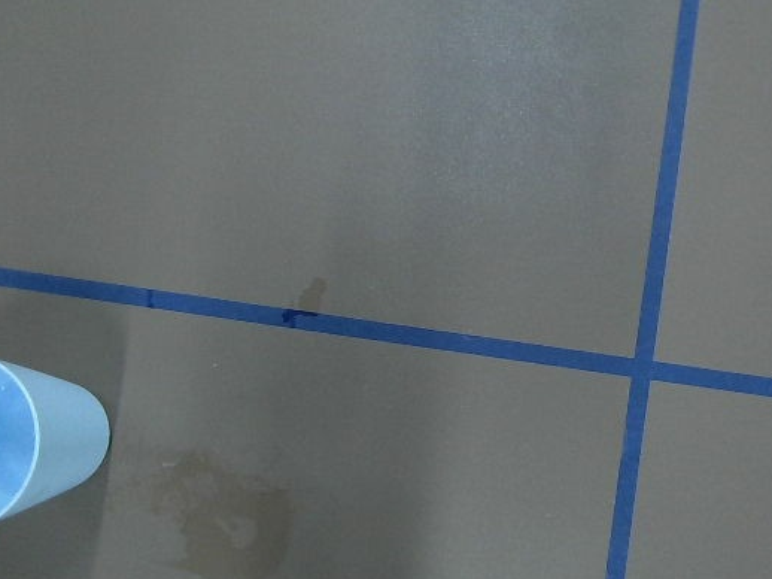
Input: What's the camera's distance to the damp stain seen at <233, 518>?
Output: 36.3 cm
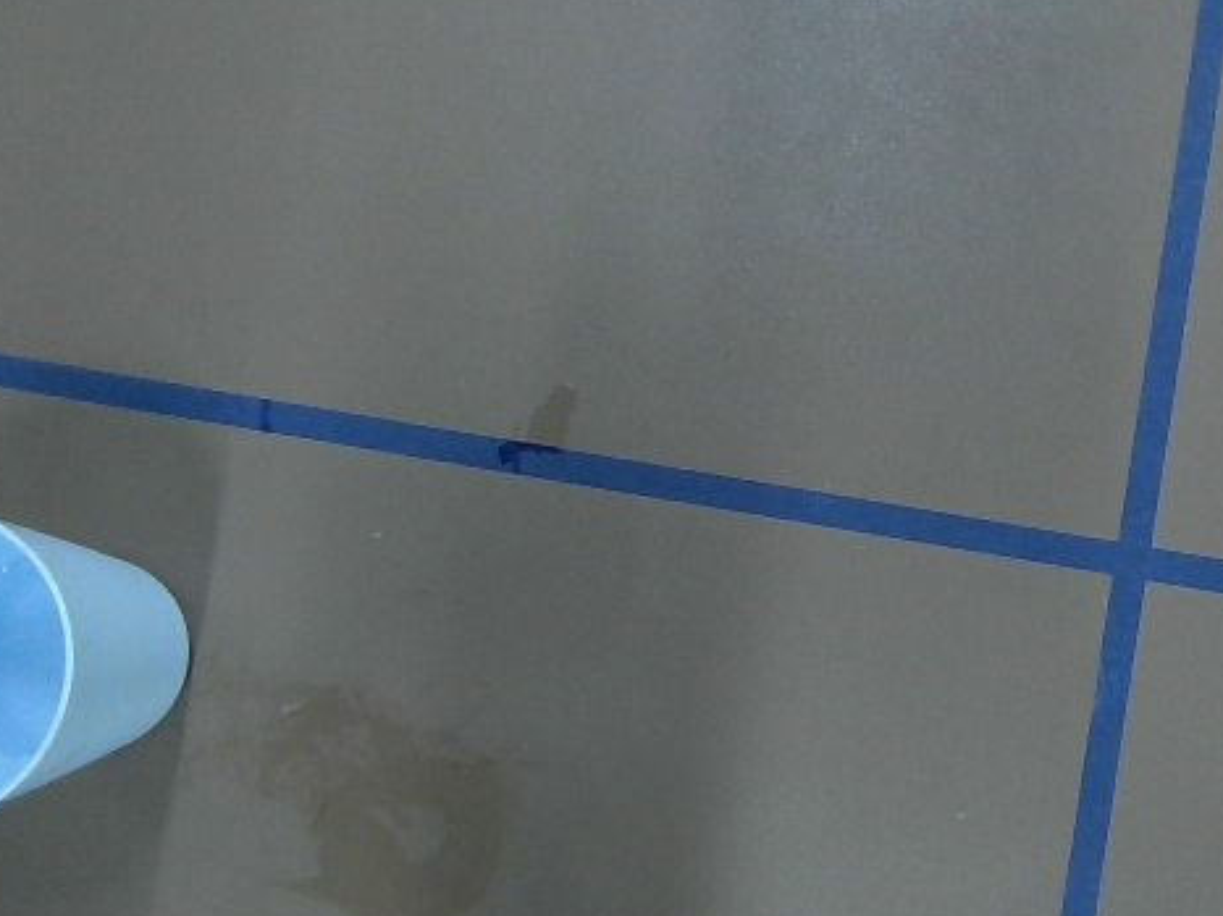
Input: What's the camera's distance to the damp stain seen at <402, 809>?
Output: 36.2 cm
